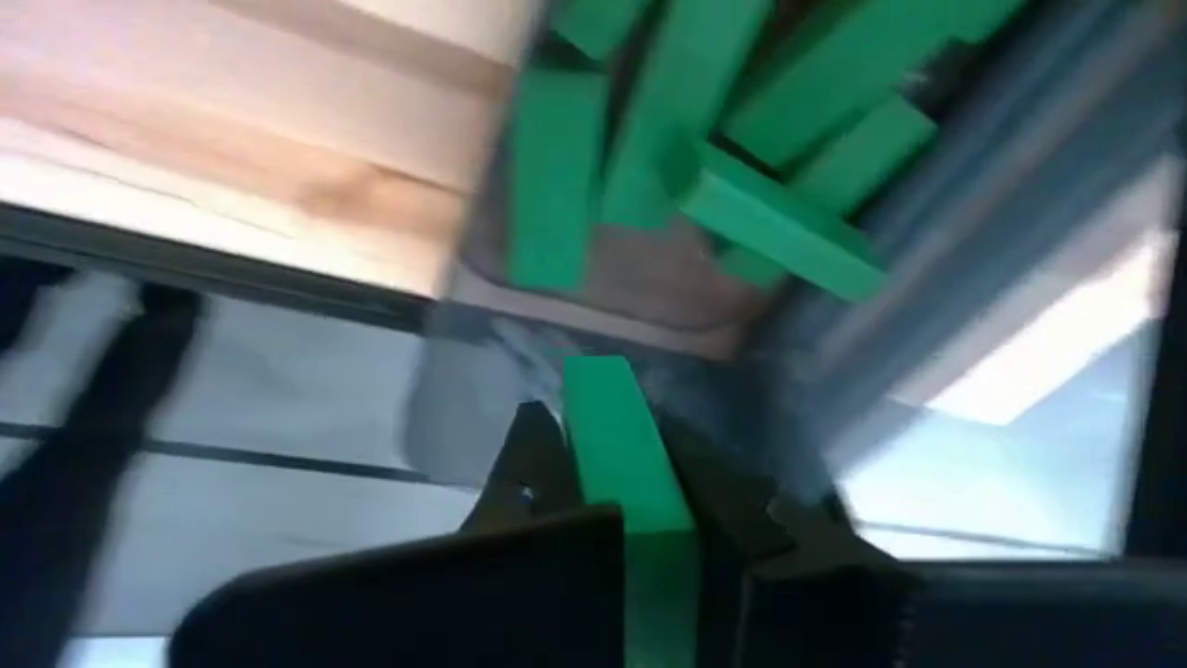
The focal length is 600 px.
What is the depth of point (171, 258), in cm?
20.5
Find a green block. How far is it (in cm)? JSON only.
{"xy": [698, 52], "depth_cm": 14.7}
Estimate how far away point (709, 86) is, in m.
0.153
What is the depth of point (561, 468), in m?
0.081
